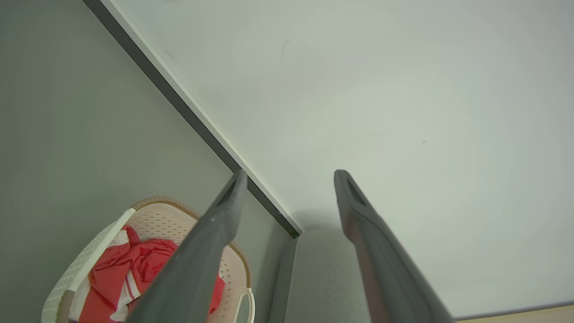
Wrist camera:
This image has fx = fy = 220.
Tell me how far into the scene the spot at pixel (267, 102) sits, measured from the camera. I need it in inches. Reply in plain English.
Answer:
In camera coordinates, the spot at pixel (267, 102) has a depth of 23.2 in.
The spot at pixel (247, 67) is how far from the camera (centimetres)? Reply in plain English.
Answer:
The estimated depth of the spot at pixel (247, 67) from the camera is 53.0 cm.
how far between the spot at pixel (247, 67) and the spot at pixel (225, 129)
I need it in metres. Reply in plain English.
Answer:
Straight-line distance, the spot at pixel (247, 67) to the spot at pixel (225, 129): 0.201 m.
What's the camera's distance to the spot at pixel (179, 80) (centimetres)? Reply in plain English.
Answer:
Measured from the camera, the spot at pixel (179, 80) is 55.8 cm away.
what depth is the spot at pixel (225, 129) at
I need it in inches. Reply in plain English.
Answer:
The spot at pixel (225, 129) appears at a camera distance of 25.9 in.
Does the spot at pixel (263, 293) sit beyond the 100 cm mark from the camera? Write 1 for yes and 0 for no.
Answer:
0
